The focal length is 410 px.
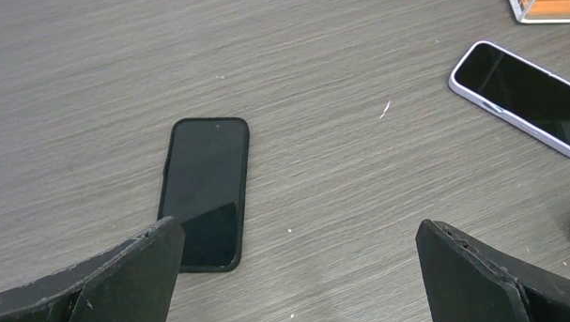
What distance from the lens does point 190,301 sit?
338mm

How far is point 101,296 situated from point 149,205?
11.92 inches

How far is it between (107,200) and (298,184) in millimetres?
177

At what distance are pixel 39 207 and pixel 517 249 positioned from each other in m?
0.43

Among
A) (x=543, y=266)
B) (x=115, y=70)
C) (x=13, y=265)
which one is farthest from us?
(x=115, y=70)

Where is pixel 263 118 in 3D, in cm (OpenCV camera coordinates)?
(-2.1, -4.2, 41.7)

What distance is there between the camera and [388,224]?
35.6cm

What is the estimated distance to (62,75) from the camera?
46.1 centimetres

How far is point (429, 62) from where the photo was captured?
0.44 metres

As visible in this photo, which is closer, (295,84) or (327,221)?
(327,221)

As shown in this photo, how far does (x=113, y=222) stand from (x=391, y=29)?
0.35m

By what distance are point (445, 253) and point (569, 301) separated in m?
0.05

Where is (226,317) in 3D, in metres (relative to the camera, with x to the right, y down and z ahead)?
(-0.047, 0.128, 0.330)

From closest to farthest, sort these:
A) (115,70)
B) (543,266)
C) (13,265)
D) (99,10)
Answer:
(543,266), (13,265), (115,70), (99,10)

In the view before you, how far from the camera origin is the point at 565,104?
0.39 meters

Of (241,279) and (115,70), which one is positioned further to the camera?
(115,70)

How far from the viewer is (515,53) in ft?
1.43

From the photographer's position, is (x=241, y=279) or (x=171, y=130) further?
(x=171, y=130)

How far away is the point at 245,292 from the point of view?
1.108ft

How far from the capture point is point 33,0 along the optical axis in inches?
20.43

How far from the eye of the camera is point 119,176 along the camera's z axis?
39.8 centimetres

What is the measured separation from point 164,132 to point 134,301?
32.7 centimetres

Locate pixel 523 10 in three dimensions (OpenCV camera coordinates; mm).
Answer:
(267, -168, 440)
